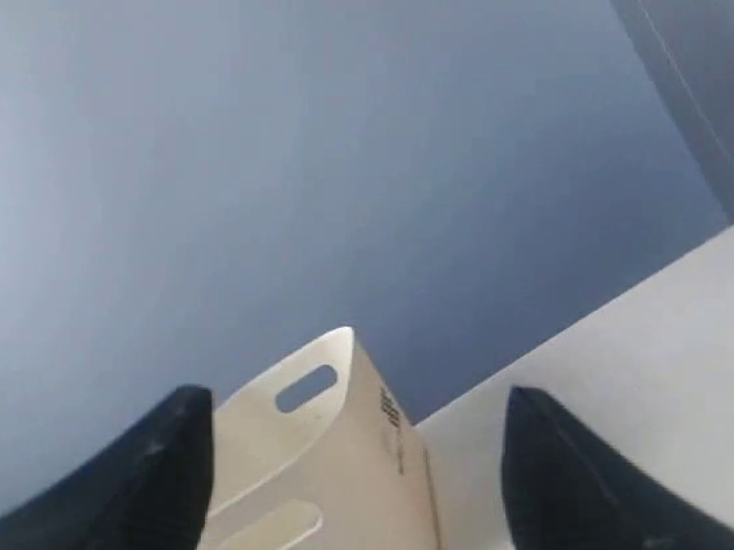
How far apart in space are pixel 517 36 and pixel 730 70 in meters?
0.270

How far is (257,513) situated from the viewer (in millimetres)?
448

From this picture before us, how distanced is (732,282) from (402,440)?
12.80 inches

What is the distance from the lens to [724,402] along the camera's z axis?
1.520 ft

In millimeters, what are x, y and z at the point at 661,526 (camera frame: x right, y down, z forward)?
(33, 29, 76)

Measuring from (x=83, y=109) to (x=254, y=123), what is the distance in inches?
9.16

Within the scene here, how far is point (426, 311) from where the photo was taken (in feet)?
3.177

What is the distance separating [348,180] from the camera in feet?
3.035

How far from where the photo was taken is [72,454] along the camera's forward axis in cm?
101.6

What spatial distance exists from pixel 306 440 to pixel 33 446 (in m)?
0.556

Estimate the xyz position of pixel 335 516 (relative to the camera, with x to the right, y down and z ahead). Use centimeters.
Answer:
(-2.2, 16.6, 45.6)

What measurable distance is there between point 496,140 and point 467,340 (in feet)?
0.972

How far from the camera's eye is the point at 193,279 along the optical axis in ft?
3.114

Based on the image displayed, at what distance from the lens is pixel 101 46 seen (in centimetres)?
88.1

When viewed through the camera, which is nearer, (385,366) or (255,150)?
(255,150)

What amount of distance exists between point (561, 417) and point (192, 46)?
89.0 cm

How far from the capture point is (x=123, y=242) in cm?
93.4

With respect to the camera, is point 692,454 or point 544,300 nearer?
point 692,454

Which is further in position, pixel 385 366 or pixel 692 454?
pixel 385 366

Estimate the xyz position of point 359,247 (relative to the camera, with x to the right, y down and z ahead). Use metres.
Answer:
(-0.012, -0.040, 0.945)

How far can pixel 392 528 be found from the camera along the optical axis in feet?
1.565
